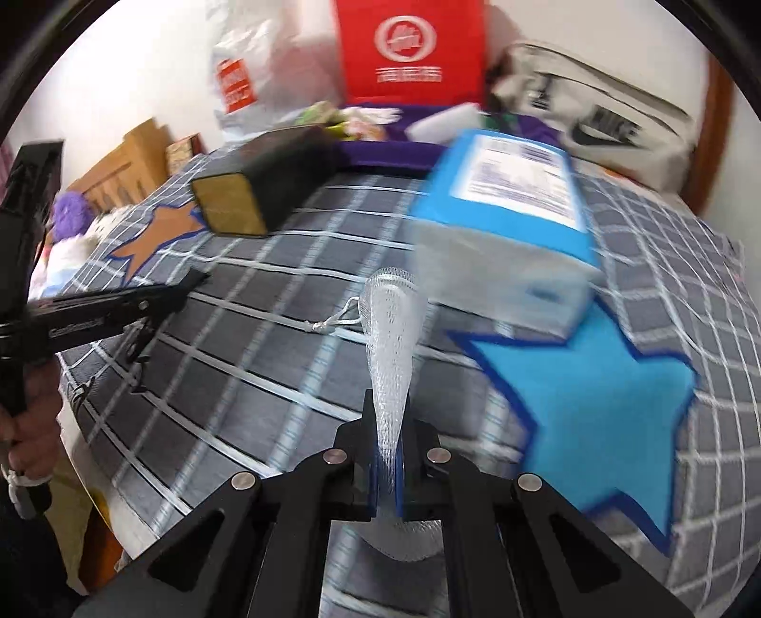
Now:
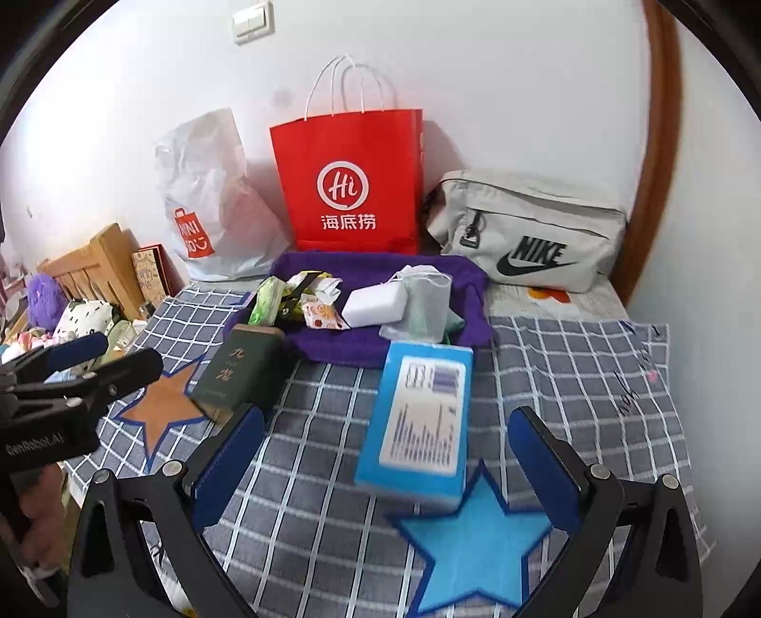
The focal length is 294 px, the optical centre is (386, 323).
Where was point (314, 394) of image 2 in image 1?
[353, 195]
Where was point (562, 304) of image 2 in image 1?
[639, 187]
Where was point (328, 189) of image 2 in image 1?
[389, 41]
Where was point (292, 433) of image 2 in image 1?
[314, 228]
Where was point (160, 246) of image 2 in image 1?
[197, 134]
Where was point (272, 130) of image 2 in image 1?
out of view
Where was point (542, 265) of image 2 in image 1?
[616, 140]
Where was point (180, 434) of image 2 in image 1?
[167, 251]
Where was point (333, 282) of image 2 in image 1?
[389, 110]
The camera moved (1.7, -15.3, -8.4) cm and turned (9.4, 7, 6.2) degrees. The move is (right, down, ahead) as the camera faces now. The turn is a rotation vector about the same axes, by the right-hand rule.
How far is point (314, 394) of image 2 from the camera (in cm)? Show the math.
In image 1: (353, 195)
Lens distortion: too large to triangulate
Estimated depth ≈ 33.6 cm
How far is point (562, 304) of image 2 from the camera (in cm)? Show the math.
In image 1: (639, 187)
Lens distortion: too large to triangulate
Estimated depth ≈ 43.1 cm
